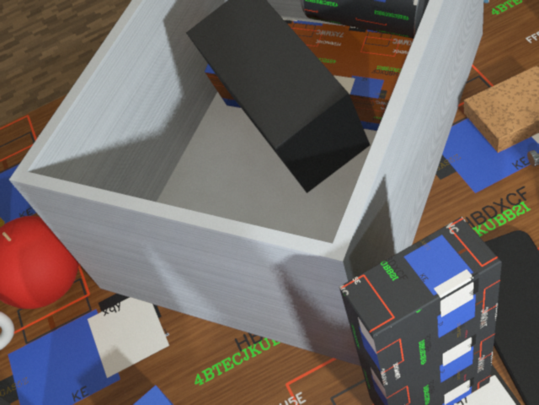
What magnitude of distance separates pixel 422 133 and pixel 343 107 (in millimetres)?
69

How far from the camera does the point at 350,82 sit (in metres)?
0.652

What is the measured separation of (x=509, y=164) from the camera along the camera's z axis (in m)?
0.649

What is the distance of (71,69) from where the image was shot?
6.208ft

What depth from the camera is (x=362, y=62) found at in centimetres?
65.7

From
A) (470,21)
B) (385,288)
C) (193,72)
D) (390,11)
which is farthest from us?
(193,72)

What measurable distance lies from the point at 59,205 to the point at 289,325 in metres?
0.196

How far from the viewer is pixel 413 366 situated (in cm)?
44.6

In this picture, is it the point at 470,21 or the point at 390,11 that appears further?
the point at 470,21

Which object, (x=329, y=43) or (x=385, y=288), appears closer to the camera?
(x=385, y=288)

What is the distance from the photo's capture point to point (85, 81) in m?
0.575

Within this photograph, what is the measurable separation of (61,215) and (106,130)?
3.73 inches

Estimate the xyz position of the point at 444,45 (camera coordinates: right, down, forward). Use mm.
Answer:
(140, -126, 580)

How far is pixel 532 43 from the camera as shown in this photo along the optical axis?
28.54 inches

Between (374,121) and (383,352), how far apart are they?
1.046ft

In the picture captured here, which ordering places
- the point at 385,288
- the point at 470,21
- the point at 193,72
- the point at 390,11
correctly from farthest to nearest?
the point at 193,72 → the point at 470,21 → the point at 390,11 → the point at 385,288

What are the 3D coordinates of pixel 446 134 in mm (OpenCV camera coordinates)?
(165, -63, 672)

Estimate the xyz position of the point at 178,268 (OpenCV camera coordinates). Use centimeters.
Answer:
(-6.9, 5.0, 54.7)

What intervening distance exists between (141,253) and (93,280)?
0.142 m

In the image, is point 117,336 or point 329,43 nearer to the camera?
point 117,336

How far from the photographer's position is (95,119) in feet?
1.945

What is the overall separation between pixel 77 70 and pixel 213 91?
122.2 cm

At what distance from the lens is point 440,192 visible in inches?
25.49
